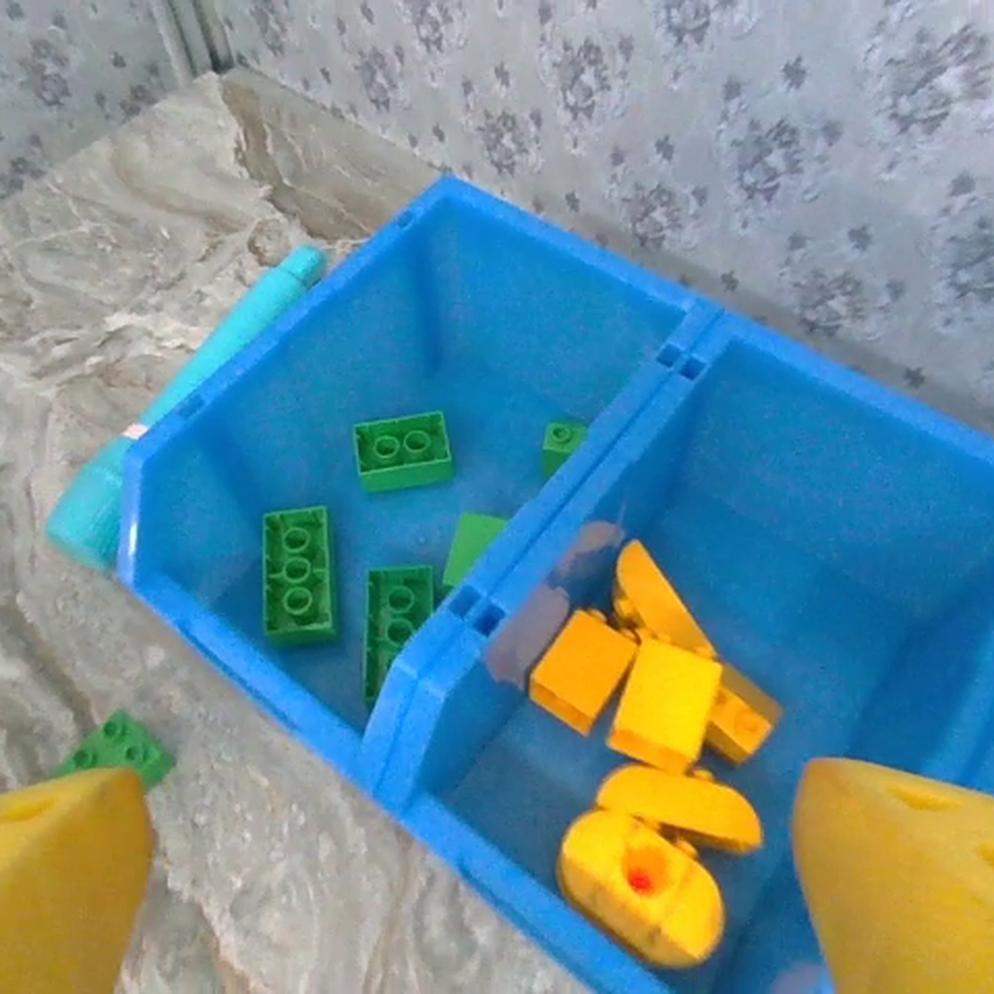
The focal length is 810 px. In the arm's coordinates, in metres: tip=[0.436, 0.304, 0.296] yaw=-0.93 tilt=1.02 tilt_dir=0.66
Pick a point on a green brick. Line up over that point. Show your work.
Green brick: pixel (400, 601)
Going straight down, the gripper lands at: (500, 961)
Error right in the image ≈ -0.041 m
Error up in the image ≈ 0.149 m
Image right, in the arm's axes = (cos(yaw), sin(yaw)) = (cos(-0.93), sin(-0.93)) = (0.598, -0.802)
Image up, in the arm's axes = (-sin(yaw), cos(yaw)) = (0.802, 0.598)
Move = error right × image right + error up × image up = -0.041 × (0.598, -0.802) + 0.149 × (0.802, 0.598) = (0.095, 0.122) m
Target = tip + move = (0.436, 0.304) + (0.095, 0.122) = (0.531, 0.426) m
Length of the move = √(0.095² + 0.122²) = 0.155 m
Already lined up (within 0.02 m)? 0.155 ≥ 0.02, so no
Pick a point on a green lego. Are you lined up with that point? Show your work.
Green lego: pixel (400, 450)
Going straight down, the gripper lands at: (500, 961)
Error right in the image ≈ -0.042 m
Error up in the image ≈ 0.233 m
Image right, in the arm's axes = (cos(yaw), sin(yaw)) = (cos(-0.93), sin(-0.93)) = (0.598, -0.802)
Image up, in the arm's axes = (-sin(yaw), cos(yaw)) = (0.802, 0.598)
Move = error right × image right + error up × image up = -0.042 × (0.598, -0.802) + 0.233 × (0.802, 0.598) = (0.162, 0.173) m
Target = tip + move = (0.436, 0.304) + (0.162, 0.173) = (0.598, 0.477) m
Length of the move = √(0.162² + 0.173²) = 0.237 m
Lined up (within 0.02 m)? 0.237 ≥ 0.02, so no
